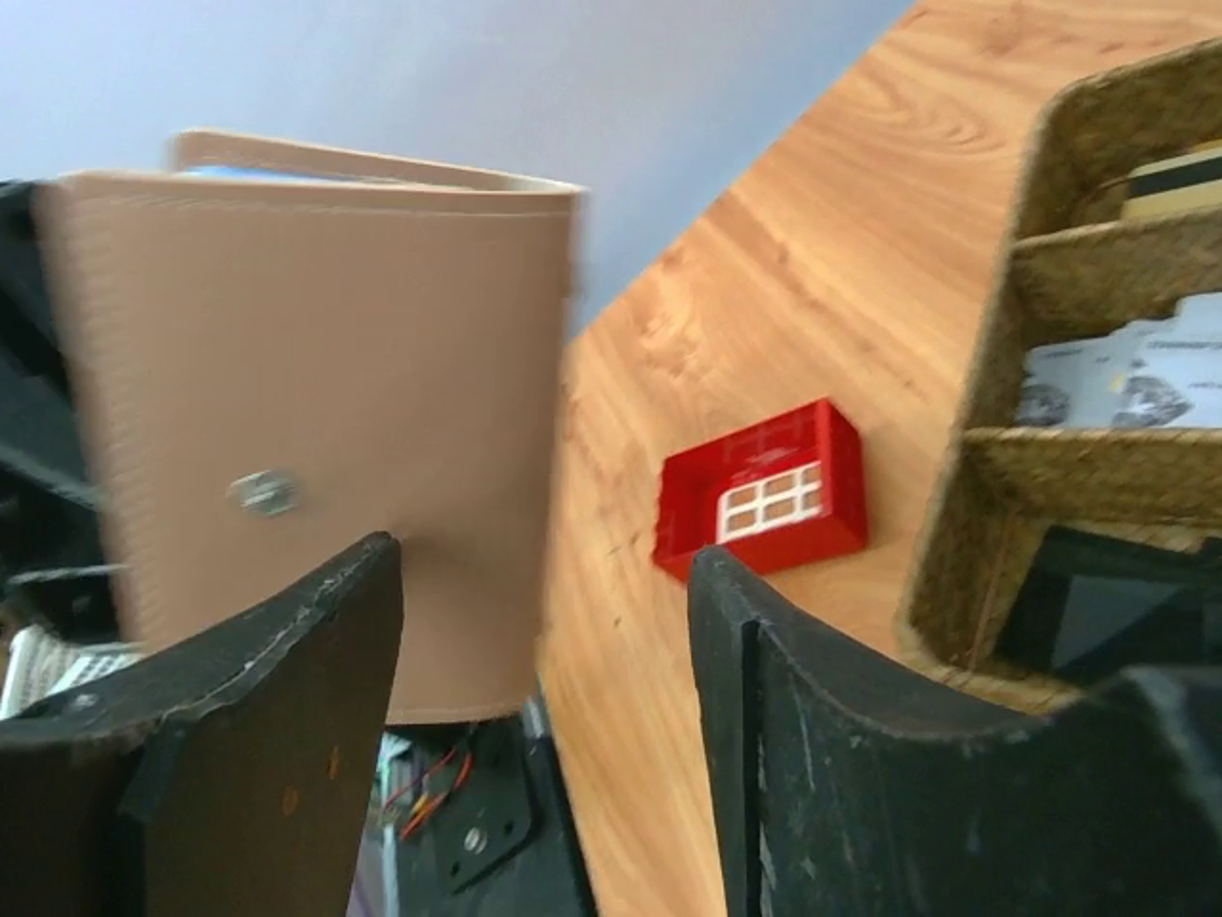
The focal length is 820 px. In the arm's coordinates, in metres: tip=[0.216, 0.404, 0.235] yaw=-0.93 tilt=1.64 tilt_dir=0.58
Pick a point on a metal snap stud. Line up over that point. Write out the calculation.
Metal snap stud: pixel (266, 493)
Where the gripper would land: (543, 552)
Error right in the image ≈ -0.023 m
Error up in the image ≈ -0.001 m
Image right, in the arm's axes = (cos(yaw), sin(yaw)) = (cos(-0.93), sin(-0.93)) = (0.598, -0.802)
Image up, in the arm's axes = (-sin(yaw), cos(yaw)) = (0.802, 0.598)
Move = error right × image right + error up × image up = -0.023 × (0.598, -0.802) + (-0.001) × (0.802, 0.598) = (-0.015, 0.018) m
Target = tip + move = (0.216, 0.404) + (-0.015, 0.018) = (0.201, 0.422) m
Distance to move = √((-0.015)² + 0.018²) = 0.023 m
Lined up before moving (within 0.02 m)? 0.023 ≥ 0.02, so no
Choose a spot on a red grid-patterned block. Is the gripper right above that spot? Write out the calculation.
Red grid-patterned block: pixel (764, 488)
Where the gripper would land: (543, 552)
Error right in the image ≈ -0.049 m, after correcting for the viewing angle (in raw pixels, the point is right of the landing spot)
Error up in the image ≈ 0.187 m
Image right, in the arm's axes = (cos(yaw), sin(yaw)) = (cos(-0.93), sin(-0.93)) = (0.598, -0.802)
Image up, in the arm's axes = (-sin(yaw), cos(yaw)) = (0.802, 0.598)
Move = error right × image right + error up × image up = -0.049 × (0.598, -0.802) + 0.187 × (0.802, 0.598) = (0.121, 0.151) m
Target = tip + move = (0.216, 0.404) + (0.121, 0.151) = (0.337, 0.555) m
Distance to move = √(0.121² + 0.151²) = 0.193 m
Lined up (within 0.02 m)? 0.193 ≥ 0.02, so no
